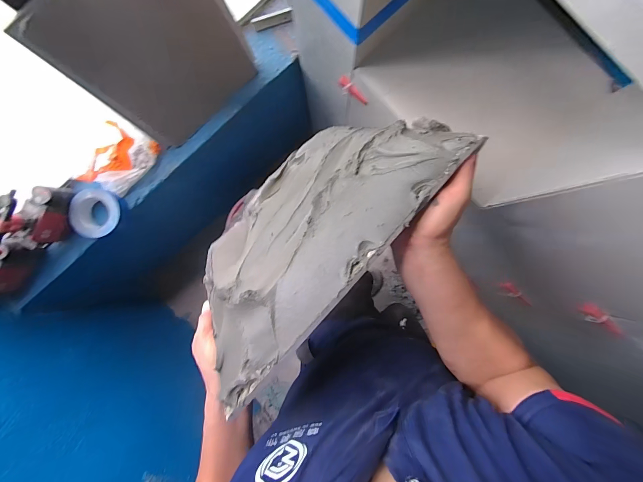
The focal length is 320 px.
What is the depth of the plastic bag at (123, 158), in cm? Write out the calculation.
Endpoints: (115, 121), (83, 182)
True span ≈ 16.6 cm
Span in pixels = sqrt((115 - 83)^2 + (182 - 121)^2) = 69 px
Distance from the camera = focal length * true span / span in pixels = 320 * 16.6 / 69 = 77.0 cm
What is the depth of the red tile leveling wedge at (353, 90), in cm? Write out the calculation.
Endpoints: (342, 76), (365, 105)
True span ≈ 7.9 cm
Span in pixels = sqrt((365 - 342)^2 + (105 - 76)^2) = 37 px
Distance from the camera = focal length * true span / span in pixels = 320 * 7.9 / 37 = 68.3 cm
